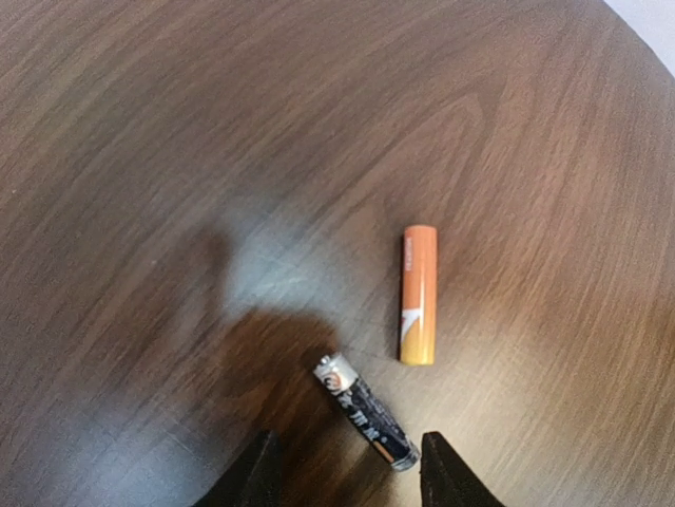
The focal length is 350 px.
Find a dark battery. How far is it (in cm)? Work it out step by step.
Pixel: (367, 412)
Endpoints: (352, 423), (380, 401)
Size in pixels = sqrt((380 - 352)**2 + (423 - 401)**2) = 36 px
True size ~ 1.0 cm
Depth = focal length * true size / size in pixels = 350 * 1.0 / 36 = 9.7 cm
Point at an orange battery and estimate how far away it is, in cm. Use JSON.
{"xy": [419, 294], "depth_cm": 10.4}
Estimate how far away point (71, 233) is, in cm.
9.6
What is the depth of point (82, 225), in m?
0.098
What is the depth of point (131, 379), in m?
0.092
